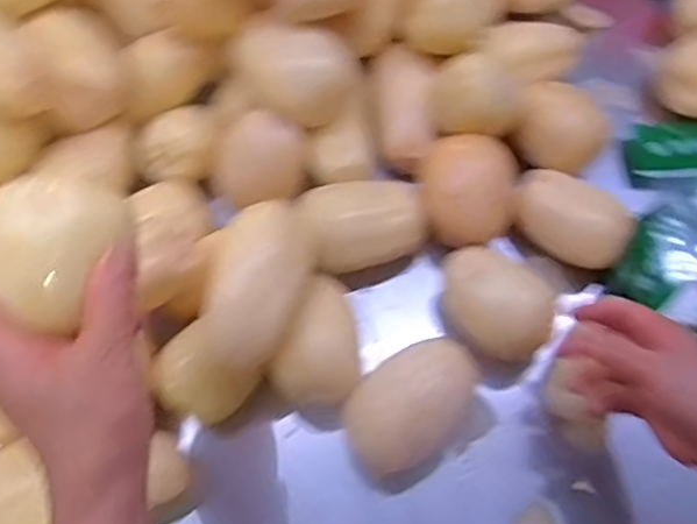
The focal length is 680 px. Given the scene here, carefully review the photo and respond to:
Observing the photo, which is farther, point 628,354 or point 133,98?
point 133,98

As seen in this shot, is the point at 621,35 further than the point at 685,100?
Yes

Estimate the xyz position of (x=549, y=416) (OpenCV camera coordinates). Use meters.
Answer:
(0.178, 0.135, 0.597)

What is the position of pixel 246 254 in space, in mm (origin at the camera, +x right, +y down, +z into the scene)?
(-77, -7, 530)

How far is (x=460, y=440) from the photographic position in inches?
23.14

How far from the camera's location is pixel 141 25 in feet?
2.101

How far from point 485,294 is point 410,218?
100 mm

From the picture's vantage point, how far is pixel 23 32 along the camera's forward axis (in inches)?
23.46

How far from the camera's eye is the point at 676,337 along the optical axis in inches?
18.38

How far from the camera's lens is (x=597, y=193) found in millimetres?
622

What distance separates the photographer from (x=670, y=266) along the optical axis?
63.0cm

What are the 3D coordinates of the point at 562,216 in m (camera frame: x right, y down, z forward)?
(0.200, -0.043, 0.619)

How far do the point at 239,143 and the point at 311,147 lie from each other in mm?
68

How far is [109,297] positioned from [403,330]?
1.306m

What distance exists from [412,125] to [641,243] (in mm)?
250

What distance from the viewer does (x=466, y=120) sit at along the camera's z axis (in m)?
0.638

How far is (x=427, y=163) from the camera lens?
636 mm

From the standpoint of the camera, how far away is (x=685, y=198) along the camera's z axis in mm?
659

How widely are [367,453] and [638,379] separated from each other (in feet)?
0.722

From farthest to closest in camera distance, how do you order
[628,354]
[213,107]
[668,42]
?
[668,42] → [213,107] → [628,354]

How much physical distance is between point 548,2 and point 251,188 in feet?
1.368

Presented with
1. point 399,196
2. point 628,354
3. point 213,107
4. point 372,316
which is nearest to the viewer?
point 628,354

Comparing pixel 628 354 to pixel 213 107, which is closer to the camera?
pixel 628 354
